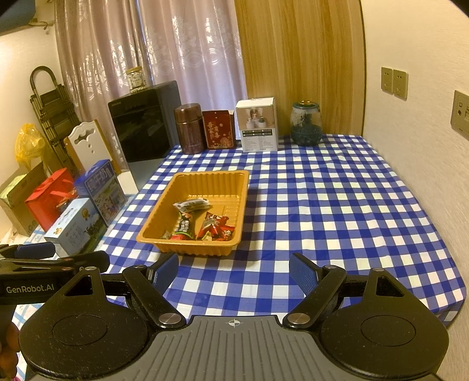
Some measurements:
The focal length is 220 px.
**Moving the red box at 54,188 toward the orange plastic tray at 225,188: is that a move to the left or to the right in this view?**
right

**The red candy wrapper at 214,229 is the target. Does the red box at 54,188 need to go farther from the camera or closer to it to reach it? Answer with one word.**
closer

**The white box at 256,115 won't move. To reach it, does the red candy wrapper go up or down in the image?**
up

